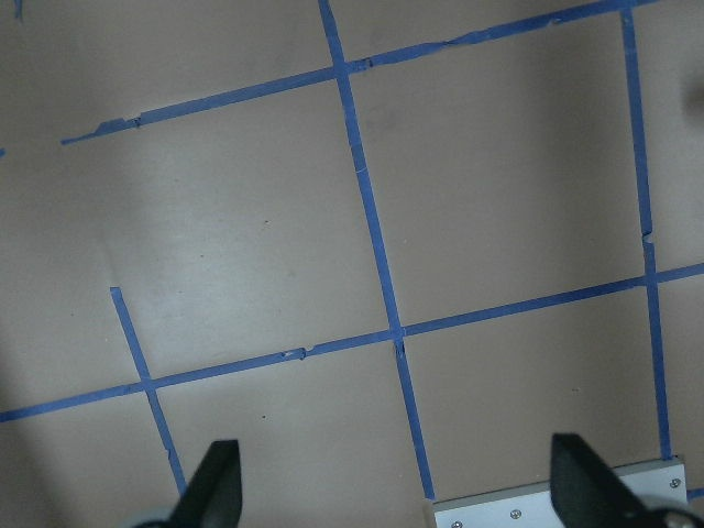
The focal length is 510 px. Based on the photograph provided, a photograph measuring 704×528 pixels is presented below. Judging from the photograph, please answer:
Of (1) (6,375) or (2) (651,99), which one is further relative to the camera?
(1) (6,375)

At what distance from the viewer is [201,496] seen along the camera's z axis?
115mm

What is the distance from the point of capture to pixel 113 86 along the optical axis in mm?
431

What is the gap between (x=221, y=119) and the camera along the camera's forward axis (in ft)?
1.431

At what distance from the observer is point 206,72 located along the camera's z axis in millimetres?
427

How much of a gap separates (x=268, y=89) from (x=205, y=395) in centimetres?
29.3

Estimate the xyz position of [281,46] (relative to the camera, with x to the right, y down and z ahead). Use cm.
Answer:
(-6.0, -17.9, 42.2)

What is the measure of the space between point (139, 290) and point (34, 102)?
0.599 feet

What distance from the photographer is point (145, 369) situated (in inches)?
19.38

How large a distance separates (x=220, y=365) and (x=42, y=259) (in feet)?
0.620

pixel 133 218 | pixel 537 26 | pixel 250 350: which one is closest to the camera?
pixel 537 26

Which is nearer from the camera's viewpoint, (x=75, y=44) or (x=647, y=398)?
(x=75, y=44)

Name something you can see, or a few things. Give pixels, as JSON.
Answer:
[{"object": "base plate", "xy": [550, 510]}]

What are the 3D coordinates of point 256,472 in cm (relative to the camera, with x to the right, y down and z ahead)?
(-9.9, 21.2, 51.9)

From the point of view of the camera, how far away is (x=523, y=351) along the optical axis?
48.5 centimetres

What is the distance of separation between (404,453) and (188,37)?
43.0 cm

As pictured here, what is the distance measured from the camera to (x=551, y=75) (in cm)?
42.6

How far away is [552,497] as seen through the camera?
145mm
